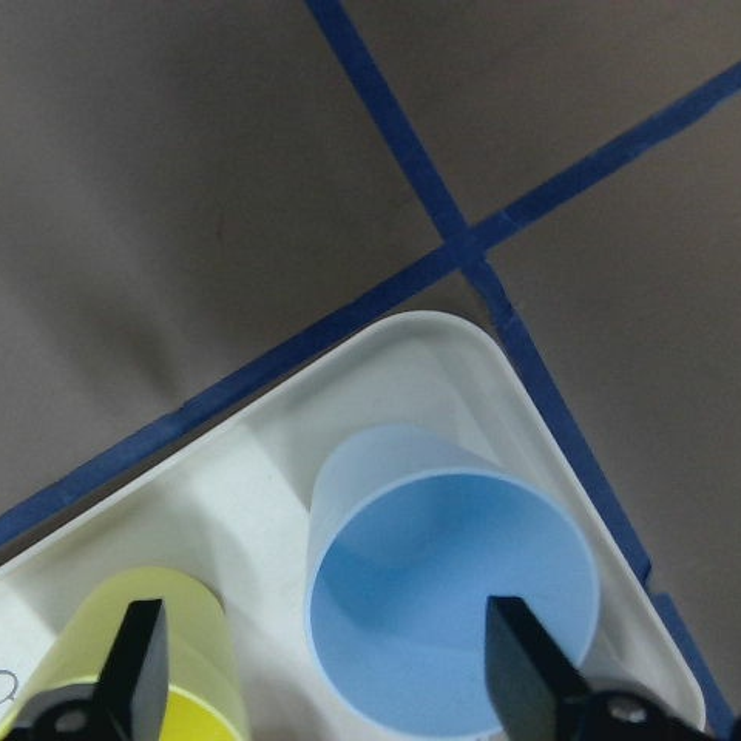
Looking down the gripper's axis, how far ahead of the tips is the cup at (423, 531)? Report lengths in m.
About 0.102 m, forward only.
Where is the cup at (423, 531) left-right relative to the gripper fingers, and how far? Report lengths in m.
For the cup at (423, 531): 0.044 m right.
